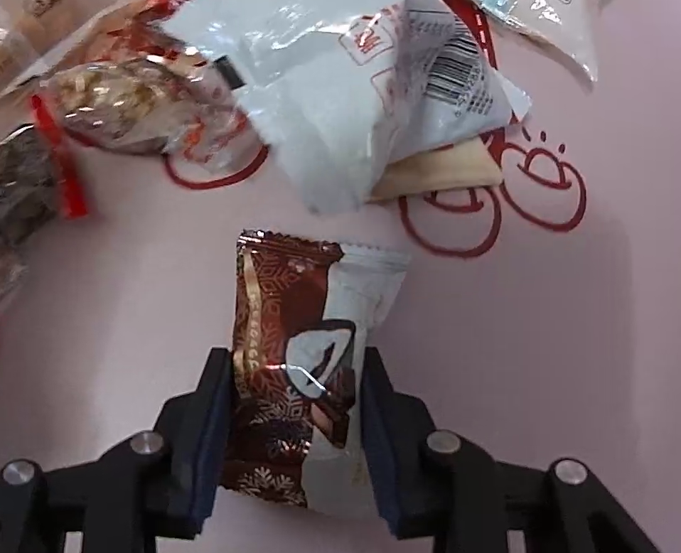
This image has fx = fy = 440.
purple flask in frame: No.
